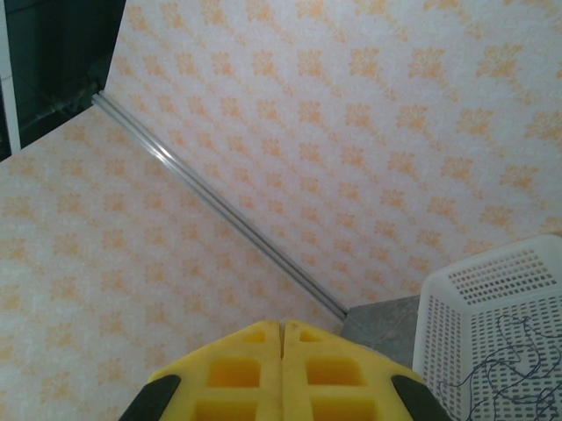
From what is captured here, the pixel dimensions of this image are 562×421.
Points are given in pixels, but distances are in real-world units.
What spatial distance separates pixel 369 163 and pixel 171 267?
1.759ft

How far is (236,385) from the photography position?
7.4 cm

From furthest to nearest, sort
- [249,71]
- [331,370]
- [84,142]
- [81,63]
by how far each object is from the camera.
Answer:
[81,63], [84,142], [249,71], [331,370]

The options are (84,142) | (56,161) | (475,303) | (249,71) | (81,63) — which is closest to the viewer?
(249,71)

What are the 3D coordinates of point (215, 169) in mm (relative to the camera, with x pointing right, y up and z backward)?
(-182, 100, -904)

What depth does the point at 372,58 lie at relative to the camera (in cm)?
53.7

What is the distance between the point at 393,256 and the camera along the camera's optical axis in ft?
2.698

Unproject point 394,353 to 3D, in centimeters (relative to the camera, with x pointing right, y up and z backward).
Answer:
(25.7, -34.0, -79.6)

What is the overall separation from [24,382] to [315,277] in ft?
2.355

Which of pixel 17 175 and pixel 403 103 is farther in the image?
pixel 17 175

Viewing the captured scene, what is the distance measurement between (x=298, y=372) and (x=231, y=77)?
2.267ft

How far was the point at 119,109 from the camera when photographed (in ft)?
2.927

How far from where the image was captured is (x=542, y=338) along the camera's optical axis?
1.860 feet

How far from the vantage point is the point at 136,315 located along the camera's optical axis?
0.771 metres

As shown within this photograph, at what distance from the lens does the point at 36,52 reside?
10.789 feet

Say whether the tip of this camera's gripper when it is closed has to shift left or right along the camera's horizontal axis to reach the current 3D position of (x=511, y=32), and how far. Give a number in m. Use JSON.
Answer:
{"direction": "right", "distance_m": 0.292}

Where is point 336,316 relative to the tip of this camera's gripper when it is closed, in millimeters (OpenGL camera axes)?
(163, -305, -979)

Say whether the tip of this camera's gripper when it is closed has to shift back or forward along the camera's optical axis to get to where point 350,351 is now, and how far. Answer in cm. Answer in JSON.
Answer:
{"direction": "back", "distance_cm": 2.0}

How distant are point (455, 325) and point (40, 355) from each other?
0.810 m

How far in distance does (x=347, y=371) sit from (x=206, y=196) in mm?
914

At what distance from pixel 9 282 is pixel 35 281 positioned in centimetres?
4.2

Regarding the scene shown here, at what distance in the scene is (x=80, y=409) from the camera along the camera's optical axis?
0.658m

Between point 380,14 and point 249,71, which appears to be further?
point 249,71

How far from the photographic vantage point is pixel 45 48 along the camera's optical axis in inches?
131.18

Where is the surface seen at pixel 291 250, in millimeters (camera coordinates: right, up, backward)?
(21, -125, -1002)

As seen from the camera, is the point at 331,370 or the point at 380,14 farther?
the point at 380,14

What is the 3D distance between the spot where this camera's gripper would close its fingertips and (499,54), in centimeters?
52.6
